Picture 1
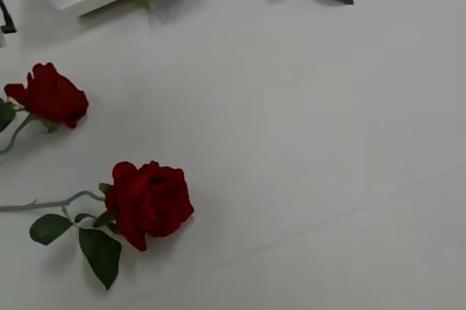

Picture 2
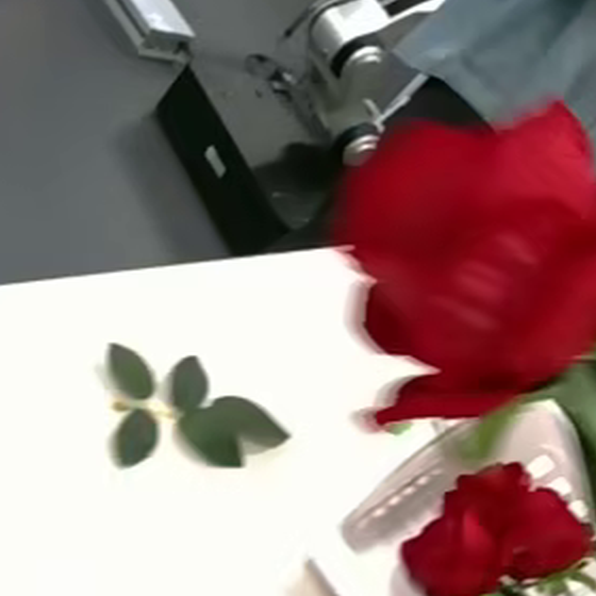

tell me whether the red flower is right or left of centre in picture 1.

Left

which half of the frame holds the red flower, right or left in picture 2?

Right

